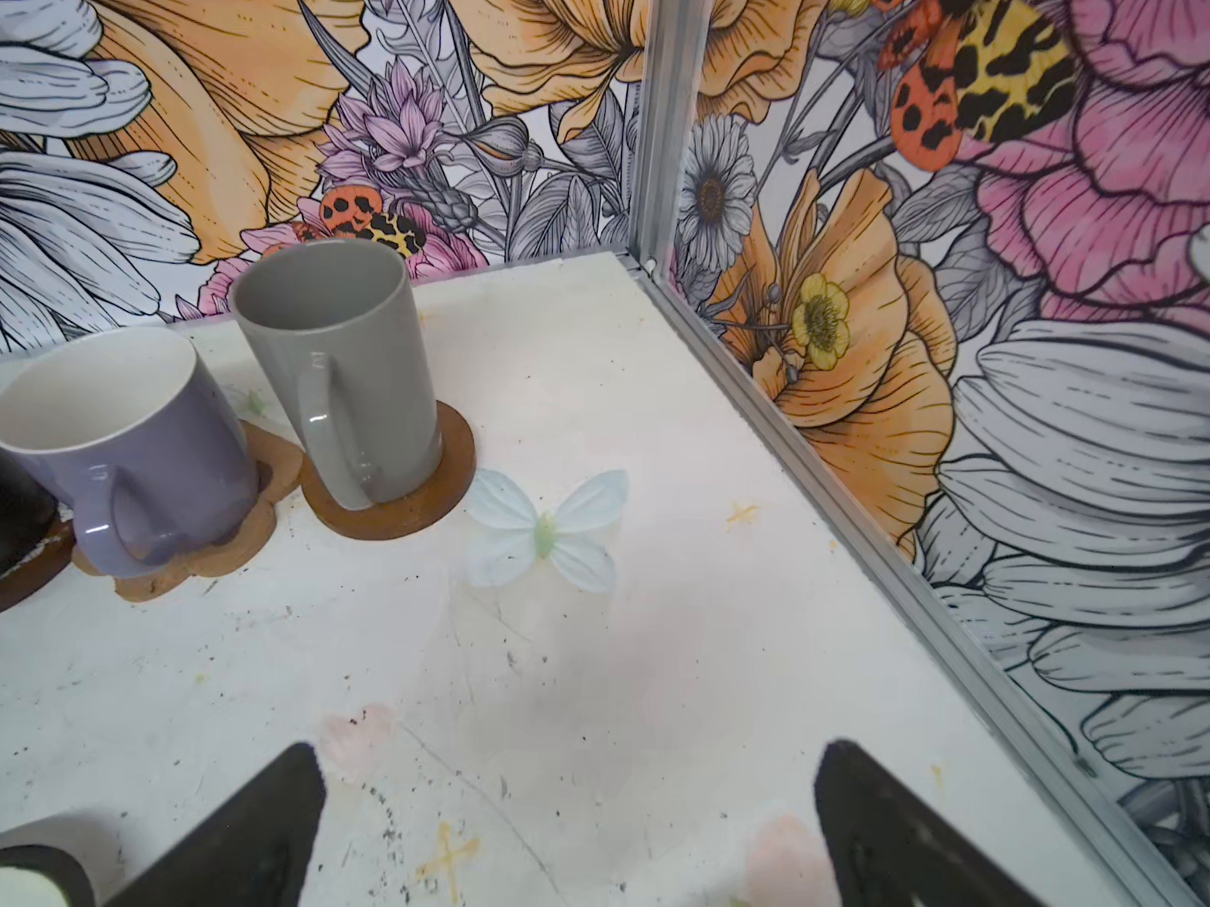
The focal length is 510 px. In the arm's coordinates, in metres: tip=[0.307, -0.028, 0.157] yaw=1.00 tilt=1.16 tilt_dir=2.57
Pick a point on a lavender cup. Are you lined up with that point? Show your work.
Lavender cup: at (162, 442)
Where the gripper would land if lowered vertically: (564, 860)
Offset right in the picture ≈ -0.188 m
Offset up in the picture ≈ 0.147 m
Picture right, in the arm's axes = (cos(yaw), sin(yaw)) = (cos(1.00), sin(1.00)) = (0.540, 0.841)
Picture up, in the arm's axes = (-sin(yaw), cos(yaw)) = (-0.841, 0.540)
Move = offset right × picture right + offset up × picture up = -0.188 × (0.540, 0.841) + 0.147 × (-0.841, 0.540) = (-0.225, -0.079) m
Target = tip + move = (0.307, -0.028) + (-0.225, -0.079) = (0.082, -0.107) m
Length of the move = √((-0.225)² + (-0.079)²) = 0.238 m
Lined up (within 0.02 m)? 0.238 ≥ 0.02, so no
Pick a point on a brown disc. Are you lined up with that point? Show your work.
Brown disc: at (389, 521)
Where the gripper would land if lowered vertically: (564, 860)
Offset right in the picture ≈ -0.103 m
Offset up in the picture ≈ 0.157 m
Picture right, in the arm's axes = (cos(yaw), sin(yaw)) = (cos(1.00), sin(1.00)) = (0.540, 0.841)
Picture up, in the arm's axes = (-sin(yaw), cos(yaw)) = (-0.841, 0.540)
Move = offset right × picture right + offset up × picture up = -0.103 × (0.540, 0.841) + 0.157 × (-0.841, 0.540) = (-0.188, -0.002) m
Target = tip + move = (0.307, -0.028) + (-0.188, -0.002) = (0.119, -0.030) m
Length of the move = √((-0.188)² + (-0.002)²) = 0.188 m
Lined up (within 0.02 m)? 0.188 ≥ 0.02, so no
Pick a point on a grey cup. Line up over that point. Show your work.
Grey cup: at (324, 307)
Where the gripper would land if lowered vertically: (564, 860)
Offset right in the picture ≈ -0.130 m
Offset up in the picture ≈ 0.227 m
Picture right, in the arm's axes = (cos(yaw), sin(yaw)) = (cos(1.00), sin(1.00)) = (0.540, 0.841)
Picture up, in the arm's axes = (-sin(yaw), cos(yaw)) = (-0.841, 0.540)
Move = offset right × picture right + offset up × picture up = -0.130 × (0.540, 0.841) + 0.227 × (-0.841, 0.540) = (-0.261, 0.013) m
Target = tip + move = (0.307, -0.028) + (-0.261, 0.013) = (0.046, -0.015) m
Length of the move = √((-0.261)² + 0.013²) = 0.261 m
Lined up already (within 0.02 m)? 0.261 ≥ 0.02, so no
